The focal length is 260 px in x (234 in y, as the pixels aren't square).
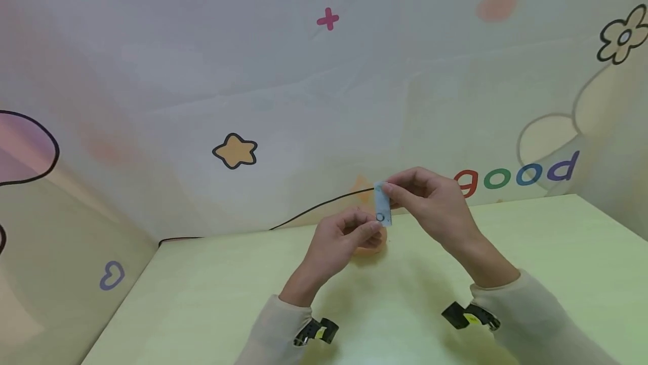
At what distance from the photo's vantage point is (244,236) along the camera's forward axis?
65.0 centimetres

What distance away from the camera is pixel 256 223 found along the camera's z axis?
648 millimetres

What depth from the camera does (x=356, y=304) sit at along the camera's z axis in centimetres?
44.3

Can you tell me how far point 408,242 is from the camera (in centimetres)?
55.0

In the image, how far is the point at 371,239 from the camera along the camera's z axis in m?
0.384

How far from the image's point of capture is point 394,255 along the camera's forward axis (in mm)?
525

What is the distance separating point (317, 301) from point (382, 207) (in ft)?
0.786

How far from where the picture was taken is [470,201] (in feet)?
1.976

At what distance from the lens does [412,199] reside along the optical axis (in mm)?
322

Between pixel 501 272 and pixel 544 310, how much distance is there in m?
0.048

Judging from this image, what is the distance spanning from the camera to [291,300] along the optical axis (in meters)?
0.321

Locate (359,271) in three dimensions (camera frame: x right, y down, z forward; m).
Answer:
(0.077, 0.191, 0.503)

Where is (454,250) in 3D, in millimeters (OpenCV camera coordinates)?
(153, 84, 294)

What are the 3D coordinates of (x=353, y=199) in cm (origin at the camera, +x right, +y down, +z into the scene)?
(7.6, 4.1, 59.8)

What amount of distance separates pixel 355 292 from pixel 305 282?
179 millimetres

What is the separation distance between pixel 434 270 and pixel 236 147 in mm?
453

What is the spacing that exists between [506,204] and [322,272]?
0.518 m
